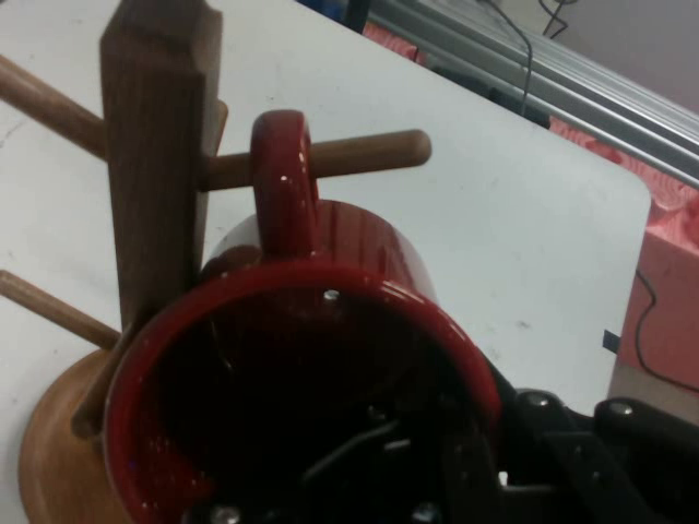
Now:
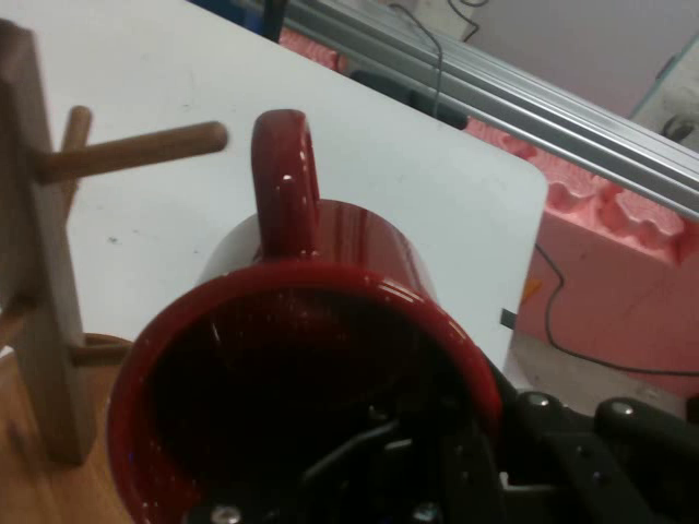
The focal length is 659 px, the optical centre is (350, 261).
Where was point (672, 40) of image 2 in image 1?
out of view
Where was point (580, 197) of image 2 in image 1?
[667, 209]
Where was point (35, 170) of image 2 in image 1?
[196, 176]
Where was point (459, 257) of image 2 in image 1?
[557, 271]
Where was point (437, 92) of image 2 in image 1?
[525, 93]
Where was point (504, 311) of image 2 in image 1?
[606, 333]
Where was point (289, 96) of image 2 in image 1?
[373, 90]
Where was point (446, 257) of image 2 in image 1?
[543, 271]
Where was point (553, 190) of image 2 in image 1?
hidden
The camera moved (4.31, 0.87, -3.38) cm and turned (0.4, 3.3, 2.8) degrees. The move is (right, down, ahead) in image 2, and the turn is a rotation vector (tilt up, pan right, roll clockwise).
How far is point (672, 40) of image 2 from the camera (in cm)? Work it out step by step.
In image 1: out of view, so can't triangulate
Depth by eye ≈ 97.8 cm
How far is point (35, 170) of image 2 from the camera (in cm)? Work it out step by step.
In image 1: (196, 176)
Lens distortion: small
Corrected for the turn = (196, 176) rotated by (-0.4, -3.3, -2.8) degrees = (152, 188)
Parallax in x = 152 − 35 = 117 px
Pixels from centre = 152 − 350 = -198 px
Depth = (focal length × move right − pixels from centre × move ahead) / parallax = (659 × 4.31 − (-198) × (-3.38)) / 117 = (2840.29 − 669.24) / 117 = 2171.05 / 117 = 18.6 cm
